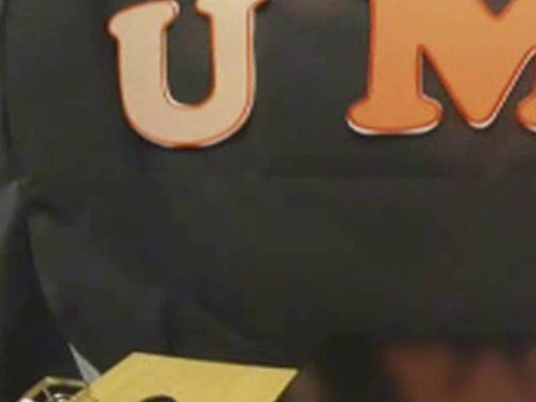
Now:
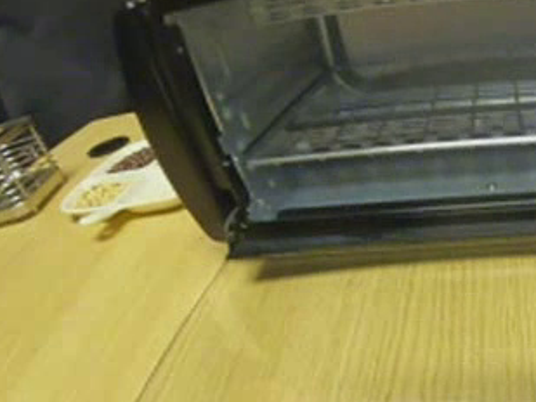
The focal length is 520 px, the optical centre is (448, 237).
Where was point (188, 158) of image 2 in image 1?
out of view
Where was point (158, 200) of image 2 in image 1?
out of view
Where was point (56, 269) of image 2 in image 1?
out of view
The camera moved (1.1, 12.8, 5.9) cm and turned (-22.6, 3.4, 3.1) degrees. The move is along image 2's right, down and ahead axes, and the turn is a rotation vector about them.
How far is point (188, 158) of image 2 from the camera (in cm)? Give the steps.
In image 1: out of view, so can't triangulate
Depth by eye ≈ 22.2 cm
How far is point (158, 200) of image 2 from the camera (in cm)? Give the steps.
In image 1: out of view, so can't triangulate
Depth by eye ≈ 32.3 cm
